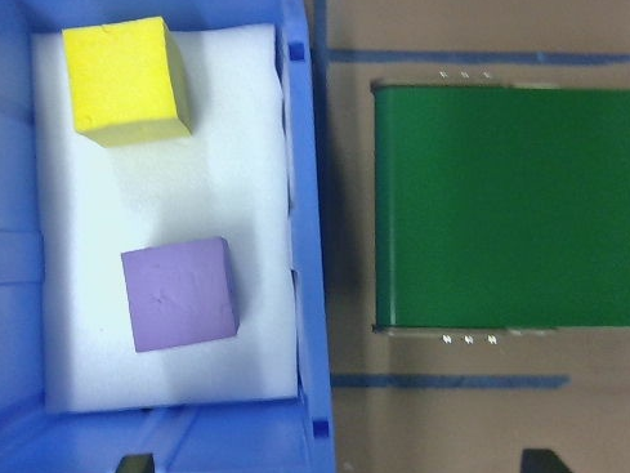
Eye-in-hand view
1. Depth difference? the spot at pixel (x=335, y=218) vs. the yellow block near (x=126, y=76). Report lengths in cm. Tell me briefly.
9.0 centimeters behind.
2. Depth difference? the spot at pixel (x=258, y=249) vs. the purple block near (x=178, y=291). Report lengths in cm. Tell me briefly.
5.5 centimeters behind.
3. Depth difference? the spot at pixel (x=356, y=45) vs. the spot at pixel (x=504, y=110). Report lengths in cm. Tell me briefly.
6.9 centimeters behind.
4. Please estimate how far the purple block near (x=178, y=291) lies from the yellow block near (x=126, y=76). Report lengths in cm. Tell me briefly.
My estimate is 13.5 centimeters.
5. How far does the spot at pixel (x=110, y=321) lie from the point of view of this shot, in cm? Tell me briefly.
Roughly 41.3 centimeters.
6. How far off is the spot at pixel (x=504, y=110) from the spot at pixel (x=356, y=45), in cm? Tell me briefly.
approx 12.9 centimeters
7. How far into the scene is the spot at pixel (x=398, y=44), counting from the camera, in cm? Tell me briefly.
It's about 45.7 centimeters away.
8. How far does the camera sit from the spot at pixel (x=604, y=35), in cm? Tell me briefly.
It's roughly 46.4 centimeters from the lens.
